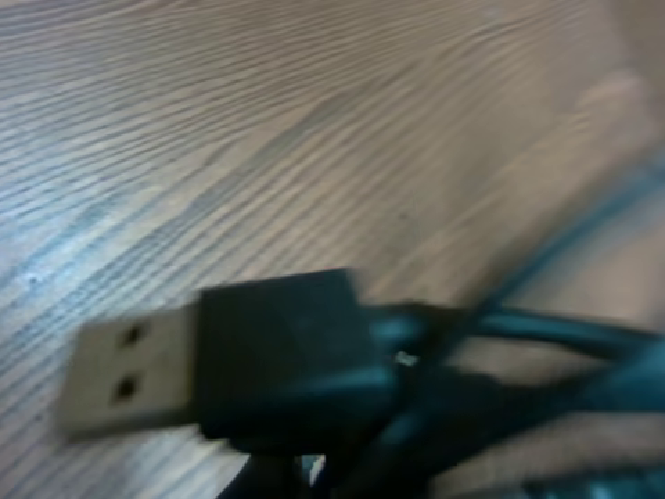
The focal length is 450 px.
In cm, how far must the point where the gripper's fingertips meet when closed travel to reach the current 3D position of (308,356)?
2.1

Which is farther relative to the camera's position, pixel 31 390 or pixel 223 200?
pixel 223 200

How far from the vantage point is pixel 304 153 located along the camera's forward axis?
0.282 metres

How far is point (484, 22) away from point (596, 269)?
0.281 meters

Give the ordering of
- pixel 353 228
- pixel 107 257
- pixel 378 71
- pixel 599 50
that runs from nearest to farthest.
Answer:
1. pixel 107 257
2. pixel 353 228
3. pixel 378 71
4. pixel 599 50

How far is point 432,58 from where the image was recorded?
382mm

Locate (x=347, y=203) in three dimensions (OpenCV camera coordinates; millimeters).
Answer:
(9, -30, 294)

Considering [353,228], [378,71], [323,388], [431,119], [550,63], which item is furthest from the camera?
[550,63]

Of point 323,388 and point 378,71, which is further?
point 378,71

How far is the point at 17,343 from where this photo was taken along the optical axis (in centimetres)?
17.8

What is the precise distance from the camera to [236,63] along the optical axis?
0.266 meters

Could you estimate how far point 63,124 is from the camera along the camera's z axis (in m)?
0.204

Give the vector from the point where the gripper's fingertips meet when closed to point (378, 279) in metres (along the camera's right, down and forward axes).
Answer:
(0.033, -0.014, 0.202)

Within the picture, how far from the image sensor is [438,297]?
0.327m

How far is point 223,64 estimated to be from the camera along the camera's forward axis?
26.1 cm

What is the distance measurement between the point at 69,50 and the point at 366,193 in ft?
0.607

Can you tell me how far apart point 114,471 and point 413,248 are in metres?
0.223

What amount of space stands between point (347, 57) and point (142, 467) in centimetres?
28.2

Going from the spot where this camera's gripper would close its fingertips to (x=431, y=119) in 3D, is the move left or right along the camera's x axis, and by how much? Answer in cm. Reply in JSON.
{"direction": "right", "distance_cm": 8.2}

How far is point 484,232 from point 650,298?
32.6cm

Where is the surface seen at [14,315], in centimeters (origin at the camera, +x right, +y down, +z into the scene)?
(-12.9, 2.7, 17.9)

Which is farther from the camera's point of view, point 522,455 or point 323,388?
point 522,455

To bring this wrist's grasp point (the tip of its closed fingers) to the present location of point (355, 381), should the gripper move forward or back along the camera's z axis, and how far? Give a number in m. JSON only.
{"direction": "back", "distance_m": 0.018}

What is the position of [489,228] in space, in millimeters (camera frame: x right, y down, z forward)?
(133, -18, 382)

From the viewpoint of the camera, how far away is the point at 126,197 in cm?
21.4

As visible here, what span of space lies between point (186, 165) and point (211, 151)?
0.056ft

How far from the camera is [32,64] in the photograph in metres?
0.202
